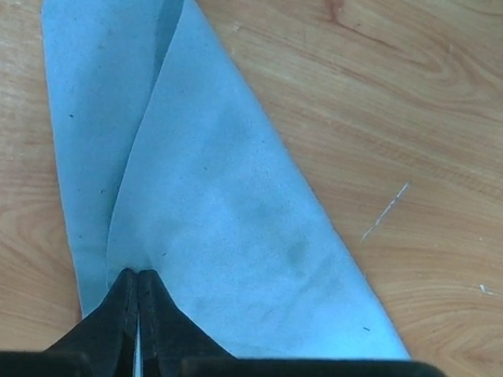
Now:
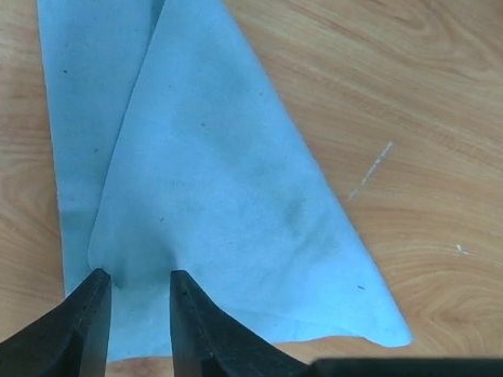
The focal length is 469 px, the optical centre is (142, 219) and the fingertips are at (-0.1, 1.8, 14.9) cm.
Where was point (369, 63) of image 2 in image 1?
[383, 106]
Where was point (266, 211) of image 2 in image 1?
[269, 251]
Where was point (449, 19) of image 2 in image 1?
[469, 62]
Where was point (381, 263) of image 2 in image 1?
[395, 301]
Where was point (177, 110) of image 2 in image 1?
[180, 154]
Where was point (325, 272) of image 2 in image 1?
[329, 312]
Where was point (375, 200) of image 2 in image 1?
[391, 240]
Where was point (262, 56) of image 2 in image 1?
[269, 102]
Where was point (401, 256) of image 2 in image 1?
[419, 295]
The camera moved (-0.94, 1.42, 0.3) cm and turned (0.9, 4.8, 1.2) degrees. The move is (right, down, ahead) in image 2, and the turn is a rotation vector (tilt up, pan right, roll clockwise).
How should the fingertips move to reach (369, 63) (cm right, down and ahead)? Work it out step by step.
Match in image 1: (383, 106)
Lens distortion: small
With the camera's turn undone = (383, 106) rotated by (-0.9, -4.8, -1.2) degrees = (332, 113)
Shift in y = 113 - 63 = 50 px
Pixels from centre = 113 - 219 = -106 px
Depth = (focal length * move down - pixels from centre * move ahead) / shift = (469 * 1.42 - (-106) * 0.3) / 50 = (665.98 - (-31.8)) / 50 = 697.78 / 50 = 14.0 cm
Right of the camera = (x - centre x) * depth / focal length = (369 - 142) * 14.0 / 469 = 6.8 cm
Down from the camera = (y - centre y) * depth / focal length = (63 - 219) * 14.0 / 469 = -4.7 cm
Offset = (right, down, depth) - fingertips = (6.8, -4.7, 14.0) - (-0.1, 1.8, 14.9) = (6.9, -6.5, -0.9) cm
Would closing now pinch that exact spot? no
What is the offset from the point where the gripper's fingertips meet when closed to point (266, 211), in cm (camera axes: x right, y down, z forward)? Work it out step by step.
Match in image 1: (269, 251)
Lens distortion: small
With the camera's turn undone = (269, 251) rotated by (-0.9, -4.8, -1.2) degrees = (228, 256)
Shift in y = 256 - 211 = 45 px
Pixels from centre = 256 - 219 = 37 px
Depth = (focal length * move down - pixels from centre * move ahead) / shift = (469 * 1.42 - 37 * 0.3) / 45 = (665.98 - 11.1) / 45 = 654.88 / 45 = 14.6 cm
Right of the camera = (x - centre x) * depth / focal length = (266 - 142) * 14.6 / 469 = 3.9 cm
Down from the camera = (y - centre y) * depth / focal length = (211 - 219) * 14.6 / 469 = -0.2 cm
Offset = (right, down, depth) - fingertips = (3.9, -0.2, 14.6) - (-0.1, 1.8, 14.9) = (4.0, -2.0, -0.3) cm
Would closing now pinch that exact spot? maybe
